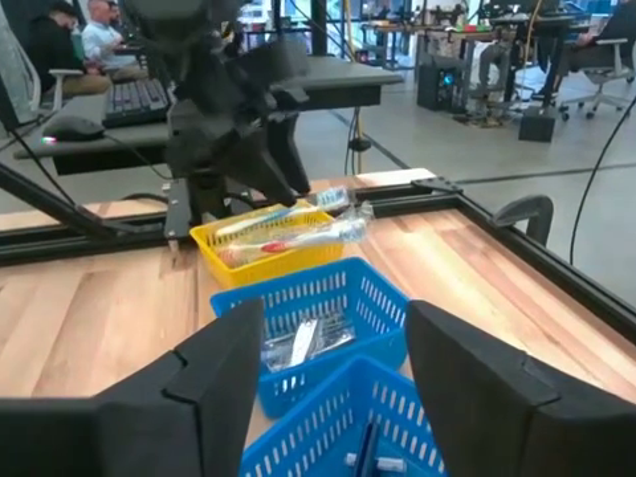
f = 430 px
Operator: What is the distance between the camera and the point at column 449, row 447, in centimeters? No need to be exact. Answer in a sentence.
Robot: The depth of the point at column 449, row 447 is 8 cm.
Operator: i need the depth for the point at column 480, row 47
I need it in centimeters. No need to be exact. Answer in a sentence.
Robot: The point at column 480, row 47 is at a depth of 421 cm.
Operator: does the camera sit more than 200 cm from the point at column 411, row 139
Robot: Yes.
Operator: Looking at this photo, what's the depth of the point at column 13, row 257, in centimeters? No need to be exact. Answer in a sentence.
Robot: The estimated depth of the point at column 13, row 257 from the camera is 52 cm.
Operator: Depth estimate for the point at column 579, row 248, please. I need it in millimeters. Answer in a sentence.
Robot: From the viewpoint of this photo, the point at column 579, row 248 is 2240 mm away.
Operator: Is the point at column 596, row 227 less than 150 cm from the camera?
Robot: No.
